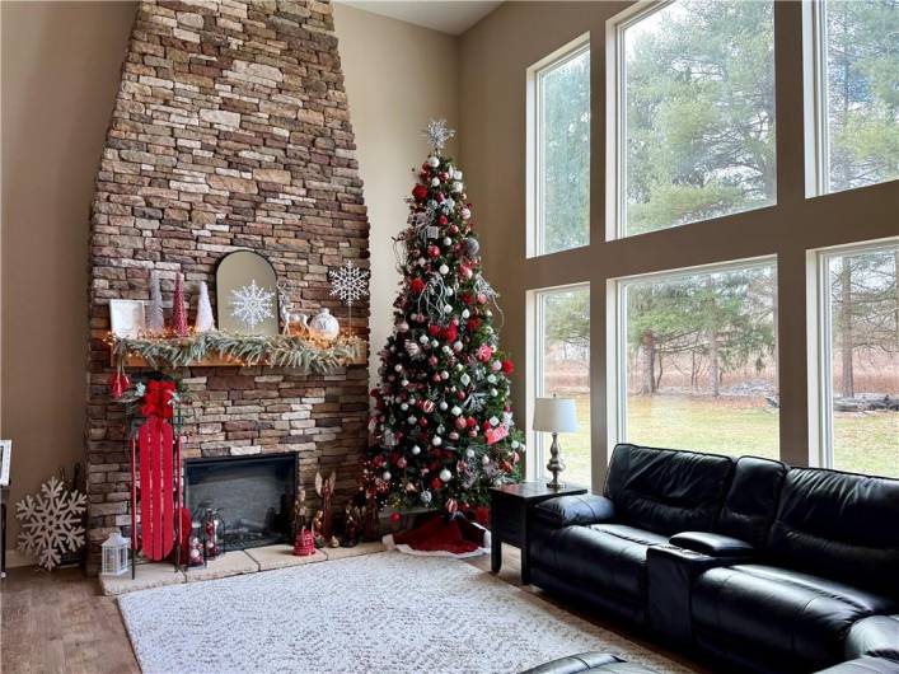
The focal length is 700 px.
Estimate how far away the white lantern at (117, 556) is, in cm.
466.0
